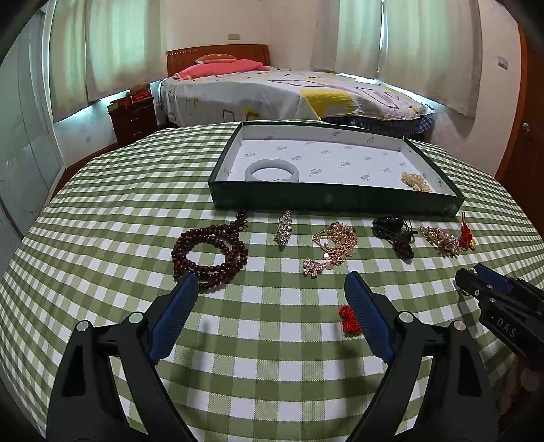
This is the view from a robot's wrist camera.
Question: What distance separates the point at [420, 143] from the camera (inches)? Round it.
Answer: 20 inches

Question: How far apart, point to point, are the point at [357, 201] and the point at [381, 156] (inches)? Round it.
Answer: 8 inches

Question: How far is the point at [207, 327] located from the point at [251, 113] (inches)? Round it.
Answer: 28 inches

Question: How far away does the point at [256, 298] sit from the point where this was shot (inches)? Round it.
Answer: 6 inches

